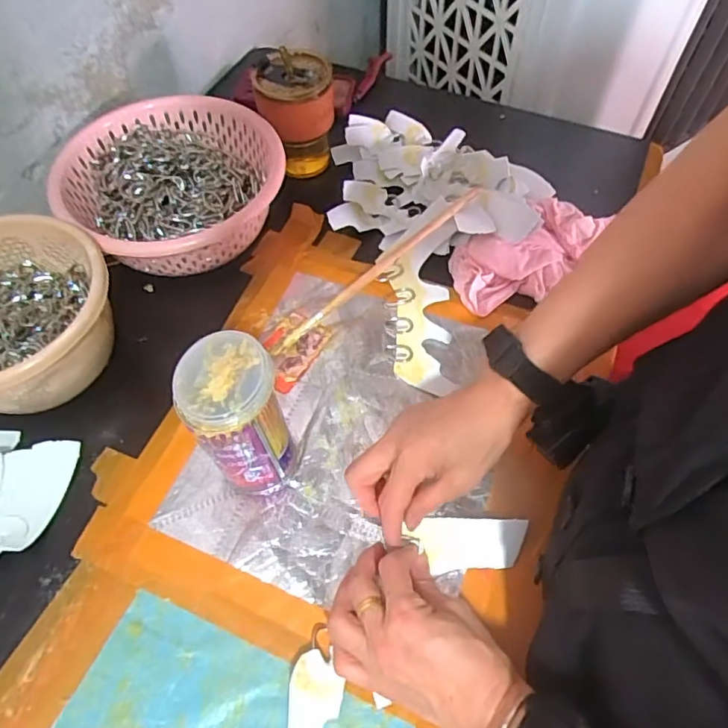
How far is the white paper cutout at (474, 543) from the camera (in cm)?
41.7
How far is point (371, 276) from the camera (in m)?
0.541
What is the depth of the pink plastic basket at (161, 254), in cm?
58.3
